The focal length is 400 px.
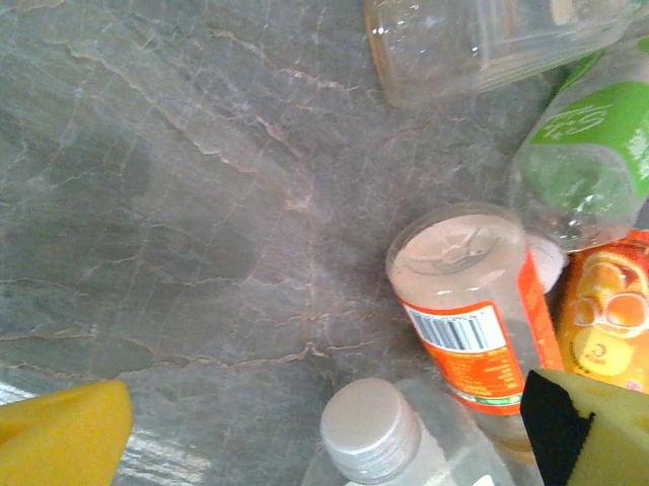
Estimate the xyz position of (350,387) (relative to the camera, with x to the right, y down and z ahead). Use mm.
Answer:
(14, 66, 183)

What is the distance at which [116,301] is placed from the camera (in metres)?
0.14

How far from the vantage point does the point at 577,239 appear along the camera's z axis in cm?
19.6

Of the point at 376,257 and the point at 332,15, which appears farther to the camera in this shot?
the point at 376,257

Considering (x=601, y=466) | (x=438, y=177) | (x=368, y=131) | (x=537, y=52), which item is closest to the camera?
(x=601, y=466)

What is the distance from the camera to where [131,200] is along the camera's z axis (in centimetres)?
14.1

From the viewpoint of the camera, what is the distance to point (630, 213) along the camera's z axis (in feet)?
0.64

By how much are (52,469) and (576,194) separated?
215 mm

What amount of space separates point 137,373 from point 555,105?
0.25m

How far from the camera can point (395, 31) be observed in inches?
6.99

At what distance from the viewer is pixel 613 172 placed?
0.601 feet

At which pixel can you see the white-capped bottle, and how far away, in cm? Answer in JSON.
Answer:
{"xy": [369, 430], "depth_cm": 16.0}

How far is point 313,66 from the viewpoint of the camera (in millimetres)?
164

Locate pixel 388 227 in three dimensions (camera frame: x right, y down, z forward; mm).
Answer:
(34, -8, 196)

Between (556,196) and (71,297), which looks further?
(556,196)

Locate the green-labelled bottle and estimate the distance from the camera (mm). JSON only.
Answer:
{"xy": [593, 142], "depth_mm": 187}

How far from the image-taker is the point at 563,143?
19.7 centimetres

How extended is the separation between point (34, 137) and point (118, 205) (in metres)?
0.03

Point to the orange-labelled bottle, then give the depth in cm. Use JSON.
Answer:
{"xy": [472, 334], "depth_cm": 15.6}

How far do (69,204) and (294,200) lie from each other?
0.270ft
